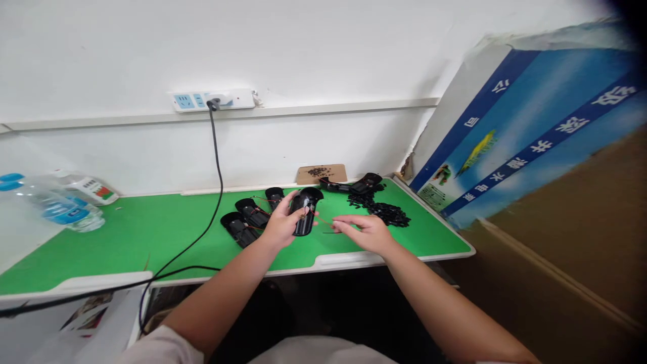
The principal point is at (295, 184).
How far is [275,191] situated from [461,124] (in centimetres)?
50.6

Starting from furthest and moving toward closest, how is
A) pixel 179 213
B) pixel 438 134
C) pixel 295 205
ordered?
1. pixel 179 213
2. pixel 438 134
3. pixel 295 205

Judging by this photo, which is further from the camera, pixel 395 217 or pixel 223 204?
pixel 223 204

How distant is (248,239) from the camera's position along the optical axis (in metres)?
0.394

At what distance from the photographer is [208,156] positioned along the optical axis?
19.96 inches

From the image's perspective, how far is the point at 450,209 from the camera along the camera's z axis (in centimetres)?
44.9

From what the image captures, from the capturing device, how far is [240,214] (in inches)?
17.93

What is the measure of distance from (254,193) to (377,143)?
47.7 centimetres

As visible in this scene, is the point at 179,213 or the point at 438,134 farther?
the point at 179,213

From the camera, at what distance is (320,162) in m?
0.576

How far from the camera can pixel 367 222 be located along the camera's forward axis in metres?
0.287

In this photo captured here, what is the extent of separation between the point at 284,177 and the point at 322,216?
0.787ft

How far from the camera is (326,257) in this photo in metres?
0.369

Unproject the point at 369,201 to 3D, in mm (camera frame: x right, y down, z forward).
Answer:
(237, 71, 520)

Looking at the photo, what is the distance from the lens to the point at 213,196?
1.905 ft

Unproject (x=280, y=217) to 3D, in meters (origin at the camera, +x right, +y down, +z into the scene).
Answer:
(-0.028, 0.086, 0.315)

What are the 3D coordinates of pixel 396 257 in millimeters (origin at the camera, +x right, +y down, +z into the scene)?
(169, 162, 271)

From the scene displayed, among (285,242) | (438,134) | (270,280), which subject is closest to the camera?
(285,242)

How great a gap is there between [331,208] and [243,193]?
311 millimetres

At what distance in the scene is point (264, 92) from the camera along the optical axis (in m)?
0.388

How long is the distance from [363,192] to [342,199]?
0.079m

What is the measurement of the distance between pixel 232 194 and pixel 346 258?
0.435 metres
